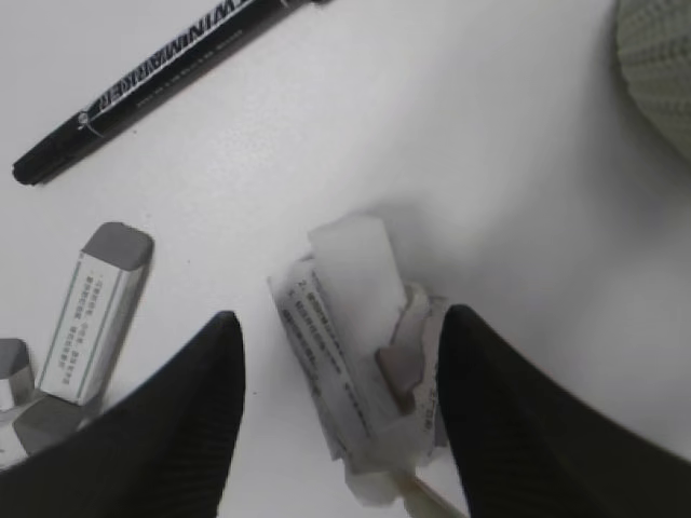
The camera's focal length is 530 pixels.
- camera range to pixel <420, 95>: 6 in
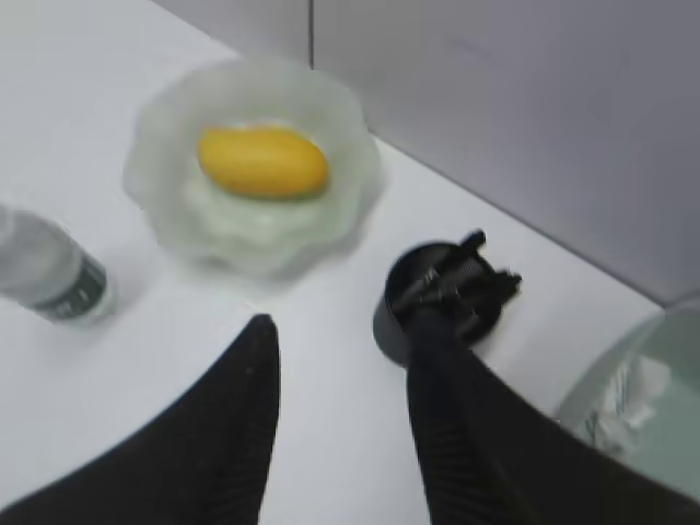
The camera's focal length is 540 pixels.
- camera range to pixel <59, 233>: 14 in
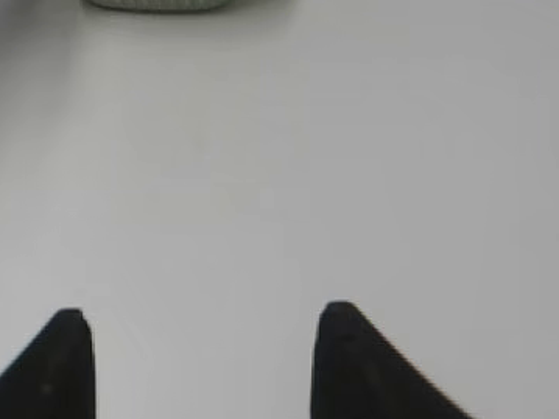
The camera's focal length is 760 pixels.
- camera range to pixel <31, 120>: 19 in
